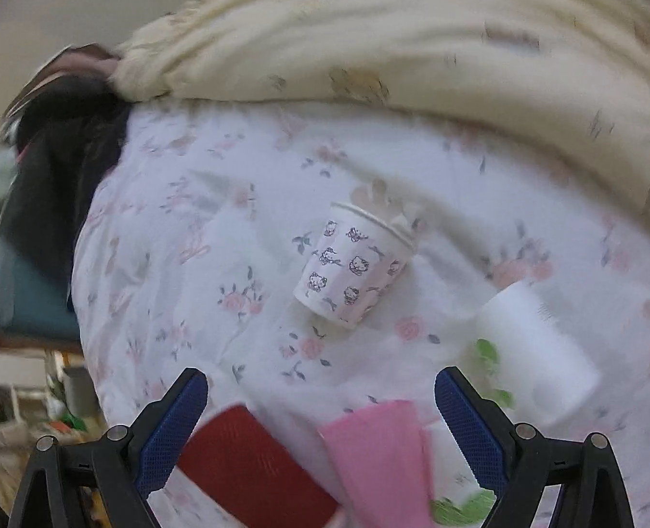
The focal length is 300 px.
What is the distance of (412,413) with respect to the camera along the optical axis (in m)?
0.159

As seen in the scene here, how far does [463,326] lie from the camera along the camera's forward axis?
19.7 cm

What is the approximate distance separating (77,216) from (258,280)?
0.527m

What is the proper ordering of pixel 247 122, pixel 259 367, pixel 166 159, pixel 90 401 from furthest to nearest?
pixel 90 401 > pixel 166 159 > pixel 247 122 > pixel 259 367

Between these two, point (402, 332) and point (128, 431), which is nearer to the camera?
point (128, 431)

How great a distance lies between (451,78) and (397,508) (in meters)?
0.303

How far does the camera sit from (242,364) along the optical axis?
0.257 m

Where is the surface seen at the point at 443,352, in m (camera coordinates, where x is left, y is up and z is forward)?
(-0.088, -0.064, 0.199)

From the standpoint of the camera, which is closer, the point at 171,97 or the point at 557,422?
the point at 557,422

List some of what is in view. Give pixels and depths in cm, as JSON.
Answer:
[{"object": "pink cup", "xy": [381, 468], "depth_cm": 14.0}]

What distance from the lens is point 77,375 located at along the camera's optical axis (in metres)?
1.018

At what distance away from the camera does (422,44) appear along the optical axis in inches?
7.19

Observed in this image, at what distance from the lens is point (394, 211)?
238 millimetres

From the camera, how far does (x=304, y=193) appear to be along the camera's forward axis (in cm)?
27.8

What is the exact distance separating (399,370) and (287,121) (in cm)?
28.0

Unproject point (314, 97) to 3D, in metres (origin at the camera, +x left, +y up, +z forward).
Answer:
(0.010, 0.178, 0.280)

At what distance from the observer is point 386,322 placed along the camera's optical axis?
222mm

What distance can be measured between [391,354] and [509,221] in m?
0.135
